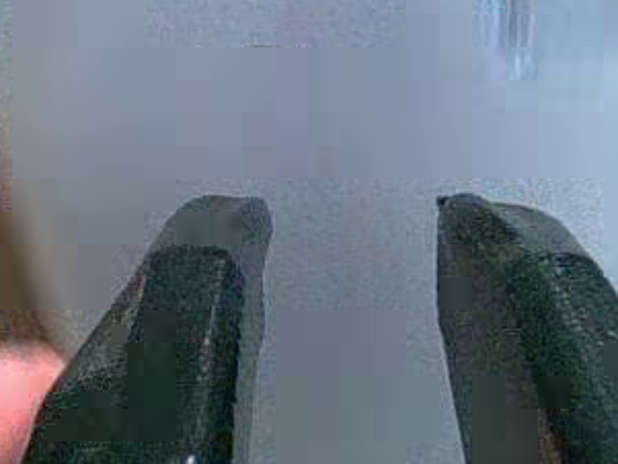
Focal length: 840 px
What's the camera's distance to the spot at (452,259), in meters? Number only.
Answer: 0.095
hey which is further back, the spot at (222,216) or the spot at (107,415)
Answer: spot at (222,216)
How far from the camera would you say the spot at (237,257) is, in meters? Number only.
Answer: 0.076
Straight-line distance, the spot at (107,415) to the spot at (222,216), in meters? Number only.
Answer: 0.026
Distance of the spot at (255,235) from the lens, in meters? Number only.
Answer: 0.082
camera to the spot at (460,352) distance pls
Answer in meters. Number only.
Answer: 0.094
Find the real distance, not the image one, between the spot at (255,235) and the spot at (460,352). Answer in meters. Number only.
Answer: 0.028
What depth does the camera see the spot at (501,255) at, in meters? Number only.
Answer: 0.078
